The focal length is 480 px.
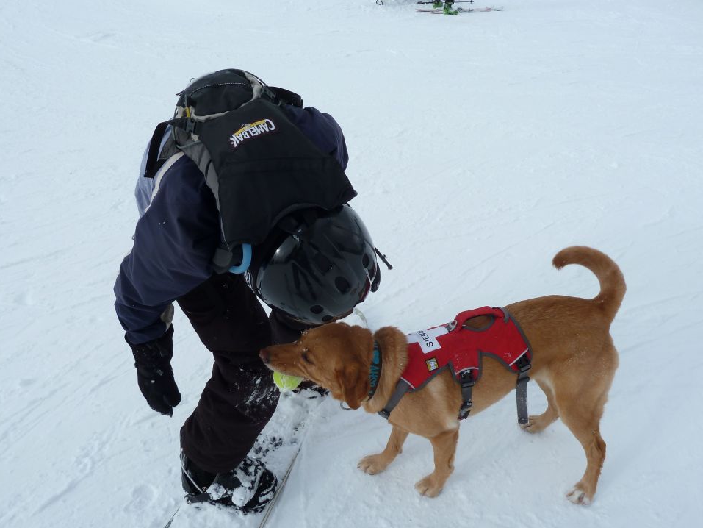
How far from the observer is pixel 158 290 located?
2026mm

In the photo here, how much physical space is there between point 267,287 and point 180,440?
1417mm

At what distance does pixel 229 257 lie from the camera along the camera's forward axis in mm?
1885

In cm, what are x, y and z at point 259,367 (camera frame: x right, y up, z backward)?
(-52, -59, -273)

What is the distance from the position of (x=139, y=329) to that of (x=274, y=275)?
78 centimetres

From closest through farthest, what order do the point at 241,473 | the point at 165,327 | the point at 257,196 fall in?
1. the point at 257,196
2. the point at 165,327
3. the point at 241,473

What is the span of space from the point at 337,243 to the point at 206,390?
4.14 ft

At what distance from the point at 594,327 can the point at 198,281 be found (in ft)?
6.92

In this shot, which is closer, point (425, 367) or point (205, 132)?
point (205, 132)

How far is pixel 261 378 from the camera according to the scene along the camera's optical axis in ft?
8.90

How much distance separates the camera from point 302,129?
2137 millimetres

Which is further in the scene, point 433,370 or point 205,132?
point 433,370

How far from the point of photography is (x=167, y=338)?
2.43m

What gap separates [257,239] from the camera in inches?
67.9

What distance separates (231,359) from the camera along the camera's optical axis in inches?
104

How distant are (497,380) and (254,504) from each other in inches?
61.5

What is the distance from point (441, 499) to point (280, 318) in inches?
58.6

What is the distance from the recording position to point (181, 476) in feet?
9.52

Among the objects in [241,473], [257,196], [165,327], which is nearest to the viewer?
[257,196]

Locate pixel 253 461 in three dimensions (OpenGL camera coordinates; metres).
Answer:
(-0.61, -1.21, -2.93)

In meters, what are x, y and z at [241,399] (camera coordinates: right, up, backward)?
(-0.60, -0.73, -2.59)

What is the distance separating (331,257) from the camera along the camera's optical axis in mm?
2003
